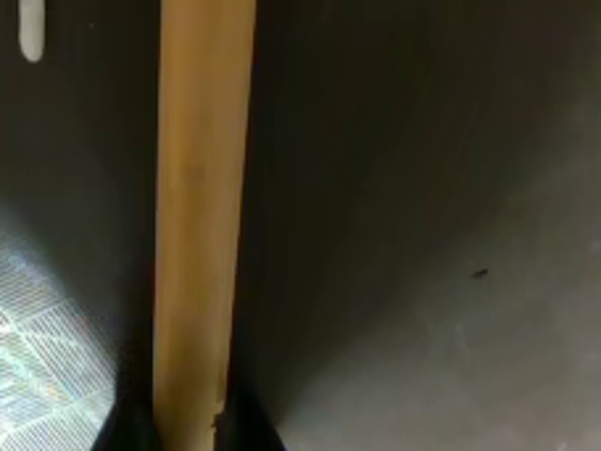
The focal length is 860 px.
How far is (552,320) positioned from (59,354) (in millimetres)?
52

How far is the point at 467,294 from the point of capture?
9.2cm

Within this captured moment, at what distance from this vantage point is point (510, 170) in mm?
85

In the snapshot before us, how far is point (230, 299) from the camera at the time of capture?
8.6 cm

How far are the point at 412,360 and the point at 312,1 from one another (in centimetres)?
4.2

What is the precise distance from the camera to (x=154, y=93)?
74 millimetres

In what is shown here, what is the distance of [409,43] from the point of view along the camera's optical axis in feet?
0.250

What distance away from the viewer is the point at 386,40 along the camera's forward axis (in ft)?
0.248

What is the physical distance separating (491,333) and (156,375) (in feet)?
0.117

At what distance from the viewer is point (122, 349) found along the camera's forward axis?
8.9cm

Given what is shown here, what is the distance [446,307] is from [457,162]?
0.017m

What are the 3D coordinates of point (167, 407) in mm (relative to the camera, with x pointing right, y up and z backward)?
(-14, -19, -90)

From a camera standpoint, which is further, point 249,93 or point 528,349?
point 528,349

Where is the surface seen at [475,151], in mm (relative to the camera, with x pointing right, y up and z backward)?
(16, 7, -83)

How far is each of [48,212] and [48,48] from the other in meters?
0.016

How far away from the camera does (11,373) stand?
0.088 metres

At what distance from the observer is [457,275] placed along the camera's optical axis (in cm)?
9.1

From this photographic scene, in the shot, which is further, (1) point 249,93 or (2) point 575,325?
(2) point 575,325

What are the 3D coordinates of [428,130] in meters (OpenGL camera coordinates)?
(0.011, 0.009, -0.081)

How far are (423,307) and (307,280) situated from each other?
13 millimetres
